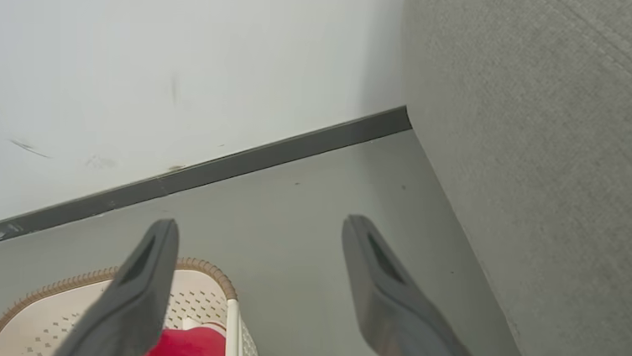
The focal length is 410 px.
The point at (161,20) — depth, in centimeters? Its depth is about 46.9 centimeters.
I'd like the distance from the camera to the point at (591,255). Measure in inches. 8.4 inches.
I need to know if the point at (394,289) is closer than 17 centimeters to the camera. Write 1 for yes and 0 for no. 1
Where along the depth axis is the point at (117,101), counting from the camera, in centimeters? Depth: 53.3 centimeters.
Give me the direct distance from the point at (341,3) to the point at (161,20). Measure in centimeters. I'd say 20.4 centimeters.
